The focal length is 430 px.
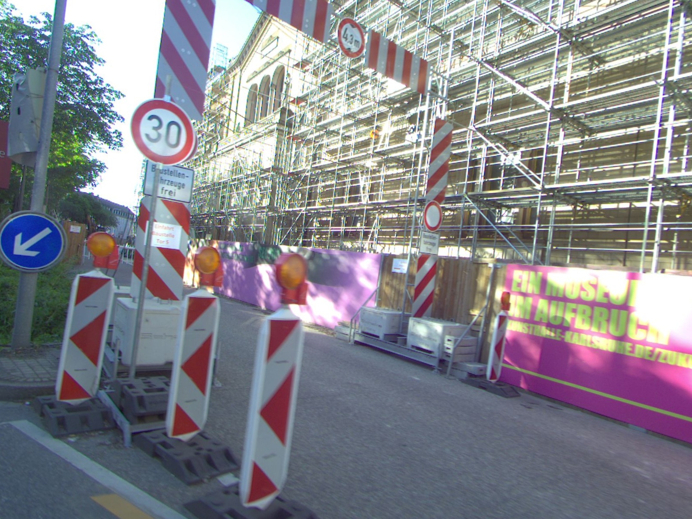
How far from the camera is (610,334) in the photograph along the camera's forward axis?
19.6 ft

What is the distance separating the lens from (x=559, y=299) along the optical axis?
21.9 feet

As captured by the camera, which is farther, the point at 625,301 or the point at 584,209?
the point at 584,209

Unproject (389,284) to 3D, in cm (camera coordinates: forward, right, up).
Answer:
(979, 99, -56)

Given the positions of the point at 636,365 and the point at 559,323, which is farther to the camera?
the point at 559,323

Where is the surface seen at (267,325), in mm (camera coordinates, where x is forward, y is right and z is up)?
(10061, -1863, -1510)

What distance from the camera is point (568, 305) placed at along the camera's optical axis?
6.53 metres

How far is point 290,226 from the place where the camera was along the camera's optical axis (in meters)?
26.9

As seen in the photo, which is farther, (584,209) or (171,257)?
(584,209)

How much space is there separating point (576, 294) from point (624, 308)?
2.28 ft

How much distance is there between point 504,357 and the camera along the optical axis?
720cm

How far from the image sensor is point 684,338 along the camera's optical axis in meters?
5.30

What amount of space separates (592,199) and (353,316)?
288 inches

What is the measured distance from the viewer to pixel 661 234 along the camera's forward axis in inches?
371

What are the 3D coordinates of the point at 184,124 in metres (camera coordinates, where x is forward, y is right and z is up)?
(4.22, -1.58, 1.27)

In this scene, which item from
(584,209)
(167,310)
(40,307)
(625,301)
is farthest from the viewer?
(584,209)

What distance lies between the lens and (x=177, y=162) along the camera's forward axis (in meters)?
4.21

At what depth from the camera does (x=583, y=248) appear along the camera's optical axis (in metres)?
12.7

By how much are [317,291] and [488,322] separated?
16.8ft

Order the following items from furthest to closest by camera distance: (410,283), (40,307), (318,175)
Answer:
1. (318,175)
2. (410,283)
3. (40,307)

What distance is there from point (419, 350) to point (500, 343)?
1.62 meters

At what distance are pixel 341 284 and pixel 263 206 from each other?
53.4 feet

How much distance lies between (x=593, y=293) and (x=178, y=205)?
19.4 ft
